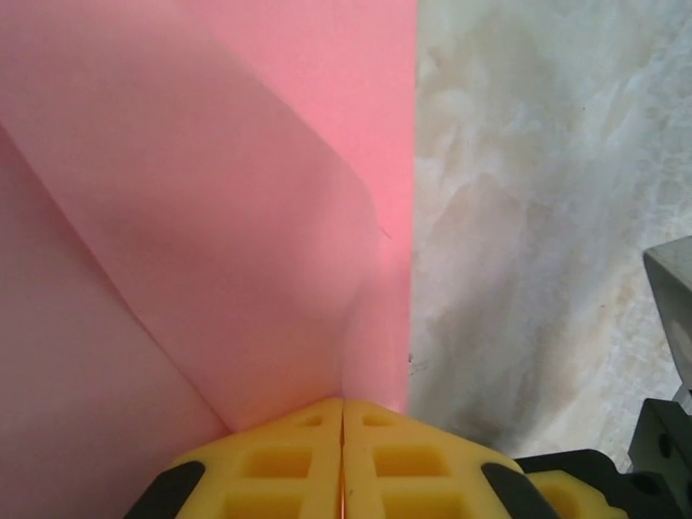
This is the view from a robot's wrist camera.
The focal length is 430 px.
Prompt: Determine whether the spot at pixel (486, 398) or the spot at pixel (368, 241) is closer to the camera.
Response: The spot at pixel (368, 241)

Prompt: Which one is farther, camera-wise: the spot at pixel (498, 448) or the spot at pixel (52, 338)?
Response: The spot at pixel (498, 448)

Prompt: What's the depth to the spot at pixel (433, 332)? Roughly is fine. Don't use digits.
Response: Eleven centimetres

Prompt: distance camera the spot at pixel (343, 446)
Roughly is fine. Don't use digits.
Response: Seven centimetres

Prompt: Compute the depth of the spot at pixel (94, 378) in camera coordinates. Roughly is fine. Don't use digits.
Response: Six centimetres

